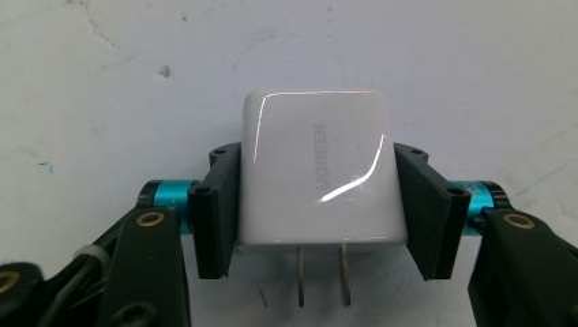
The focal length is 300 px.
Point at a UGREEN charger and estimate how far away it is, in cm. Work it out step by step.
Location: (322, 194)
Endpoints: (241, 170), (396, 170)
Size in the image = 396 − 241 = 155 px
True size ≈ 4.2 cm
Distance from the camera = focal length × true size / size in the image = 300 × 4.2 / 155 = 8.1 cm
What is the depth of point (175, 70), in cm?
13.3
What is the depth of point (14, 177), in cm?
11.2
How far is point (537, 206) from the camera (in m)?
0.110
